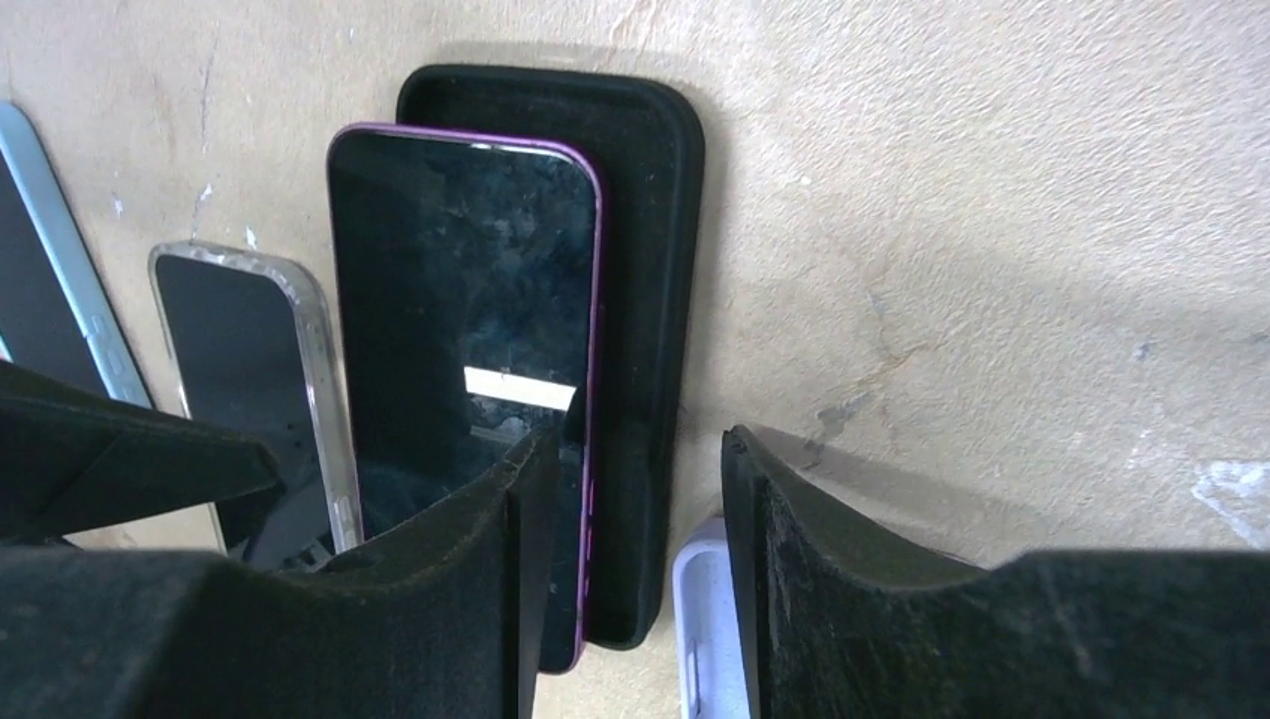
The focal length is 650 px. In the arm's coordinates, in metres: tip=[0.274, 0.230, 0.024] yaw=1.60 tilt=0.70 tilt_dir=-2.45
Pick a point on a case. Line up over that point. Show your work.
Case: pixel (652, 300)
Going straight down, the gripper lands at: (649, 428)
Offset right in the image ≈ 0.001 m
Offset up in the image ≈ 0.031 m
Image right, in the arm's axes = (cos(yaw), sin(yaw)) = (cos(1.60), sin(1.60)) = (-0.029, 1.000)
Image up, in the arm's axes = (-sin(yaw), cos(yaw)) = (-1.000, -0.029)
Move = offset right × image right + offset up × image up = 0.001 × (-0.029, 1.000) + 0.031 × (-1.000, -0.029) = (-0.031, 0.000) m
Target = tip + move = (0.274, 0.230) + (-0.031, 0.000) = (0.243, 0.230) m
Distance to move = √((-0.031)² + 0.000²) = 0.031 m
Lined up before the move (within 0.02 m)? 0.031 ≥ 0.02, so no
